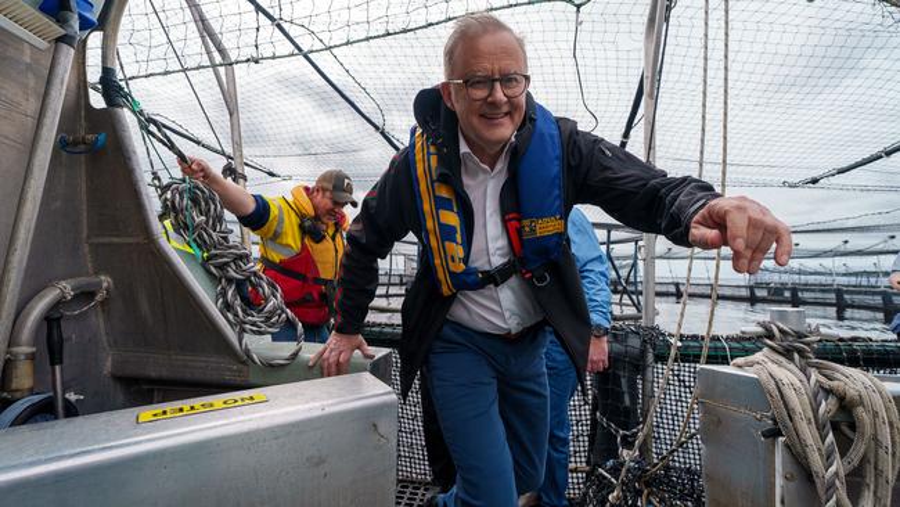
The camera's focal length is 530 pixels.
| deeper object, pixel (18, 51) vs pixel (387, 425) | Pixel (18, 51) |
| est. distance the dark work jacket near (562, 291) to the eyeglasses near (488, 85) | 410 millimeters |
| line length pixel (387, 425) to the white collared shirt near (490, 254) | 465 millimeters |
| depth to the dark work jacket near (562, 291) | 1019 millimeters |
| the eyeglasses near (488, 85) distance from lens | 925 millimeters |
